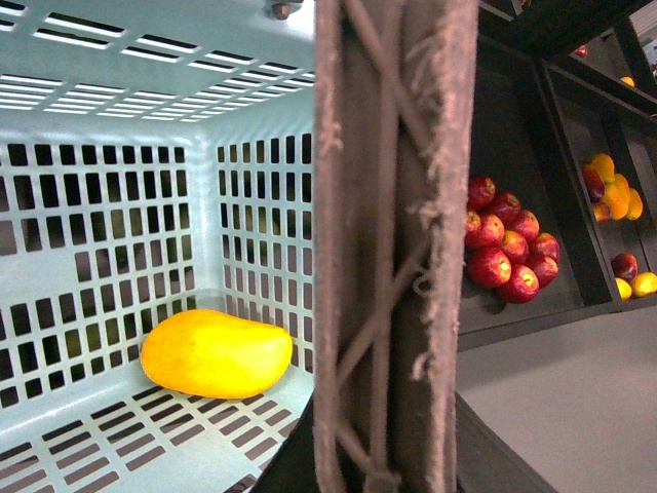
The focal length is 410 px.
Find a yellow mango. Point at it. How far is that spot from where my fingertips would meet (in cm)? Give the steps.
Where the fingertips would meet: at (369, 326), depth: about 10.2 cm
Yellow mango: at (217, 354), depth: about 29.0 cm
Forward = object depth - fingertip depth = 29.0 - 10.2 = 18.8 cm
Right of the fingertips: about -8.9 cm
Down from the fingertips: about 5.4 cm
Distance = sqrt(forward^2 + right^2 + down^2) = sqrt(18.8^2 + (-8.9)^2 + 5.4^2) = 21.5 cm
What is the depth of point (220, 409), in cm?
28.7
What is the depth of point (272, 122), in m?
0.282
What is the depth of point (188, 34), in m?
0.154
